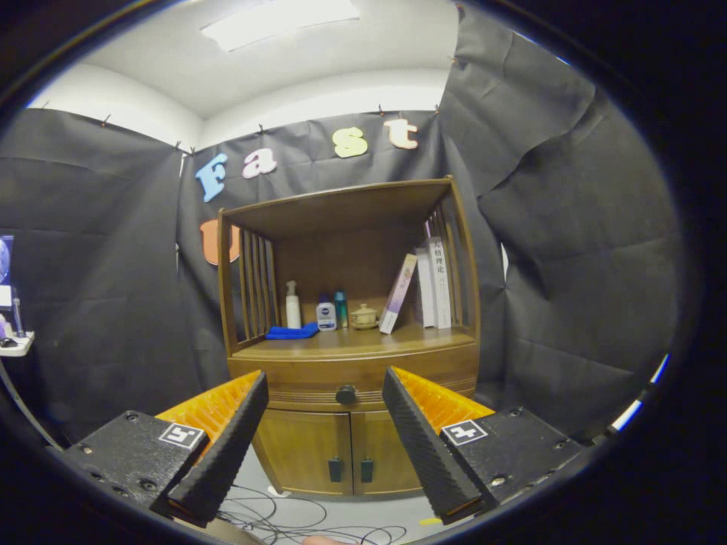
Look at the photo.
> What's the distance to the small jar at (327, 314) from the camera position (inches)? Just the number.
30.1
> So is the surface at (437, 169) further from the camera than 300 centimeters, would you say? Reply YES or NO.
NO
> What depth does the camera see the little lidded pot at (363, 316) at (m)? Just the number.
0.724
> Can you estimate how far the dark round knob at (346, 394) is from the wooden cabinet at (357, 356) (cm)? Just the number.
9.1
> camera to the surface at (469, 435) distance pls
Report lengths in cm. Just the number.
6.7
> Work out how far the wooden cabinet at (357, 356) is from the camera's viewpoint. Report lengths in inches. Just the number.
18.0
